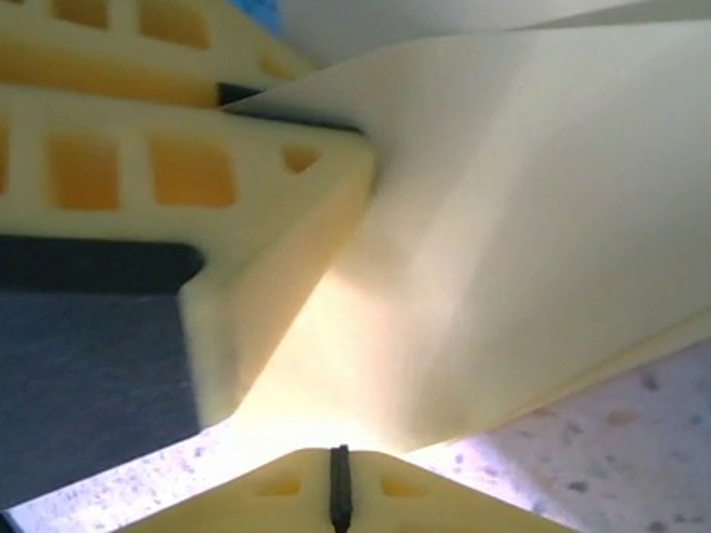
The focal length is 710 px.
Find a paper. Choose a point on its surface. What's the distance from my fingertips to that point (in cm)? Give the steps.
Where the fingertips would meet: at (342, 488), depth ≈ 9.3 cm
Paper: at (590, 188), depth ≈ 8.0 cm
Ahead = object depth − fingertip depth = 8.0 − 9.3 = -1.3 cm
Right of the fingertips ≈ 2.7 cm
Down from the fingertips ≈ -3.9 cm
Straight-line distance = √(ahead² + right² + down²) = √((-1.3)² + 2.7² + (-3.9)²) = 4.9 cm
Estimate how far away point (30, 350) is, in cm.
6.6
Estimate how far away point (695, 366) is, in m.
0.08
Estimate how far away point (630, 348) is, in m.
0.08
